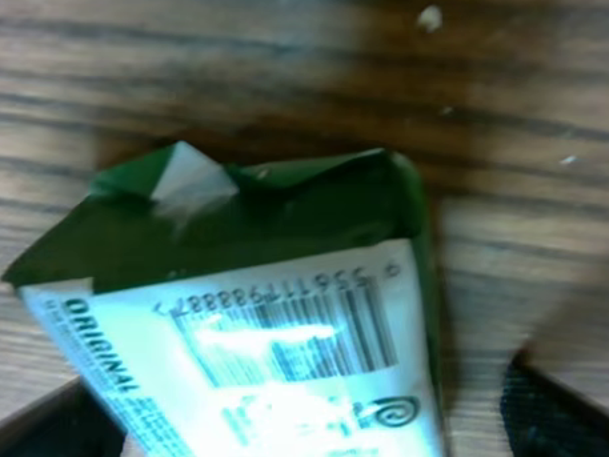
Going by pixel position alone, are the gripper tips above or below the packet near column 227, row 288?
below
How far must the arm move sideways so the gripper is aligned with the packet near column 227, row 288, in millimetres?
left 10 millimetres
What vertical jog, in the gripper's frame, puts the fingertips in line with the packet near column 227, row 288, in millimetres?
up 43 millimetres
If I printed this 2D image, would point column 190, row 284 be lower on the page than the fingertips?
no
